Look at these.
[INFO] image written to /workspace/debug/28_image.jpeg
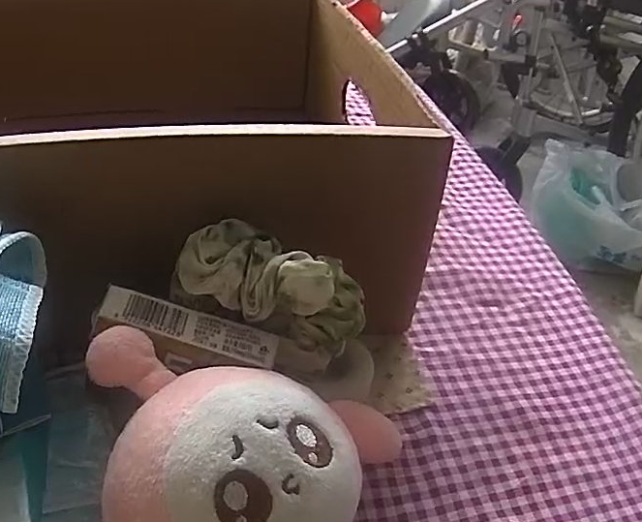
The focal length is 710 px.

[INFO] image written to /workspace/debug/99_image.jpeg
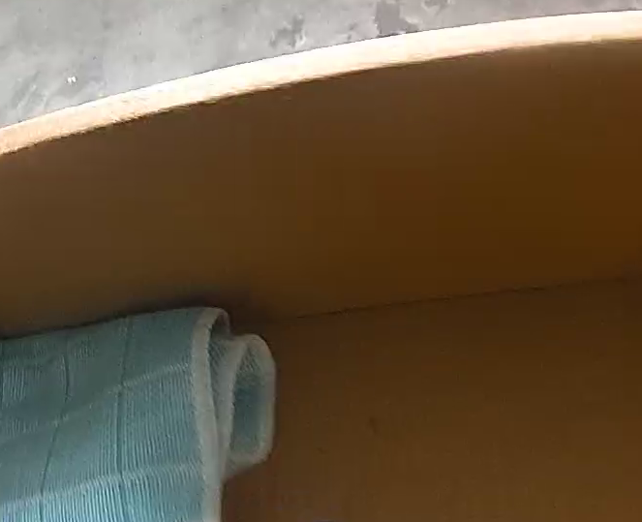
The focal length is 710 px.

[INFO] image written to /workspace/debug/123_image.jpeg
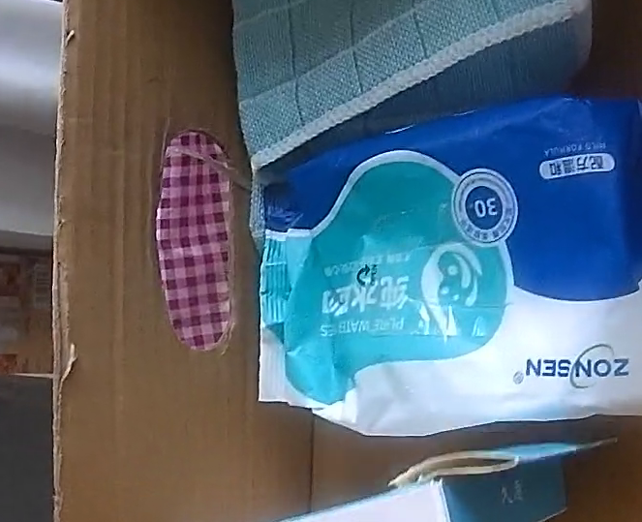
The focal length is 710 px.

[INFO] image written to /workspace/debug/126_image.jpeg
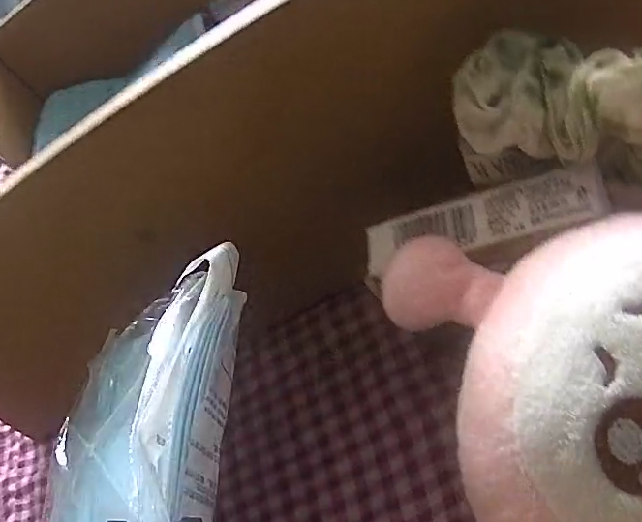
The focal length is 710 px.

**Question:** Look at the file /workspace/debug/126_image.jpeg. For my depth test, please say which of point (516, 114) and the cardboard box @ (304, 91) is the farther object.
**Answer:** the cardboard box @ (304, 91)

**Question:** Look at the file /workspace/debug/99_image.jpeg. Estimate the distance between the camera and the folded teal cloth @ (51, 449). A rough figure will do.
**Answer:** about 0.21 m

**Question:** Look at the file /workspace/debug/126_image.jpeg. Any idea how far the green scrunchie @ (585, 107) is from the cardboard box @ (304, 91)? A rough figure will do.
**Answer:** about 0.09 m

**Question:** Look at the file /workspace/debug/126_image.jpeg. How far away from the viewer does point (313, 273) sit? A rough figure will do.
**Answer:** about 0.28 m

